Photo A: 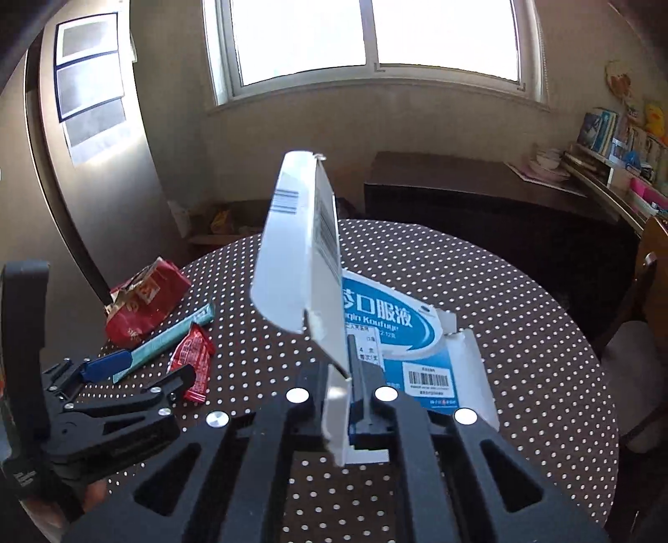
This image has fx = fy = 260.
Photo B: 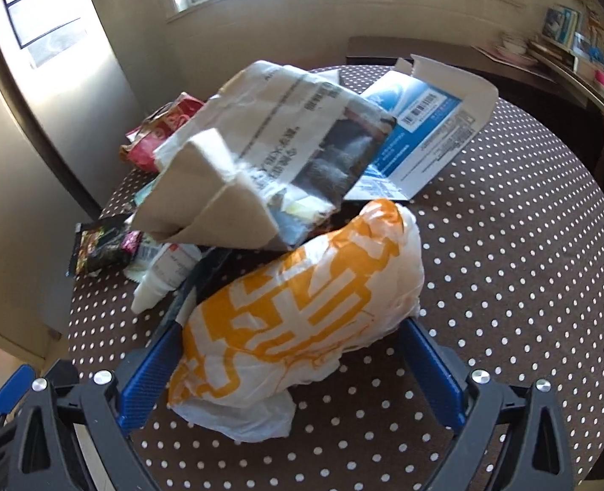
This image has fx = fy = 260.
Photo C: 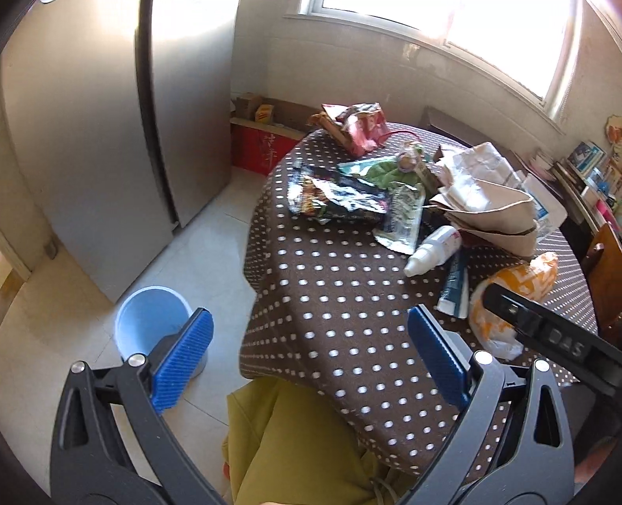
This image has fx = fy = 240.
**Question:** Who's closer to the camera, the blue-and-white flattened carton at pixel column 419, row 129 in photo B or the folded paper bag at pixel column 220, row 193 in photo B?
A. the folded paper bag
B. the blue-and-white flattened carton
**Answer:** A

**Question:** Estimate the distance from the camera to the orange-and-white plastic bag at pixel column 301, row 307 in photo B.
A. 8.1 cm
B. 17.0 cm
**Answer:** A

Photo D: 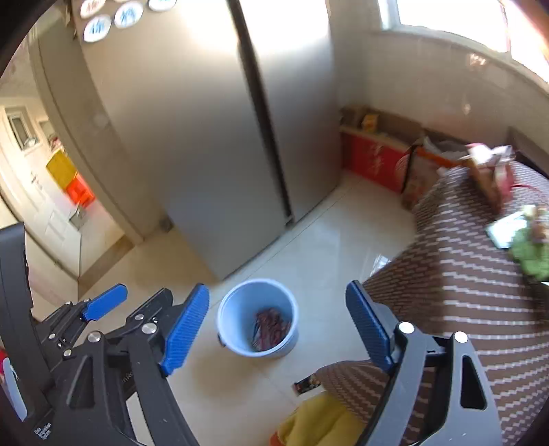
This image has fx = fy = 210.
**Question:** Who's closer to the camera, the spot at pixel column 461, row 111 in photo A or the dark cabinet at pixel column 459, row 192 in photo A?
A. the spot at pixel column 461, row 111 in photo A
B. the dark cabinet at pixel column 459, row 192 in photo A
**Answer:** B

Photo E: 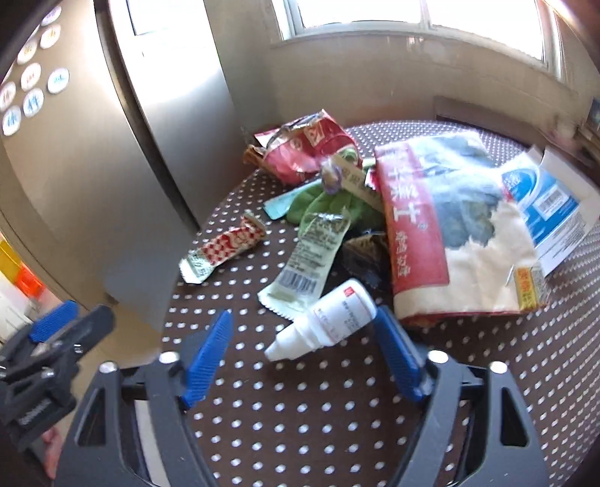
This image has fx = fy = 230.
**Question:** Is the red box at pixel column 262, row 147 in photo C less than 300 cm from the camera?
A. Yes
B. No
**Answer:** A

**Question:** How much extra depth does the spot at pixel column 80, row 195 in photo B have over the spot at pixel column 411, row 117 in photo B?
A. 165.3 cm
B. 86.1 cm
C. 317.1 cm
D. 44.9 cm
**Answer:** D

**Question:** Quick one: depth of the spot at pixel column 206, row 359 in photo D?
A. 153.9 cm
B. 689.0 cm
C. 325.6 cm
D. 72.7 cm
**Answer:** D

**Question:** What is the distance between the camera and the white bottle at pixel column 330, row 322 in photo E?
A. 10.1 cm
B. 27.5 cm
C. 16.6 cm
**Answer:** A

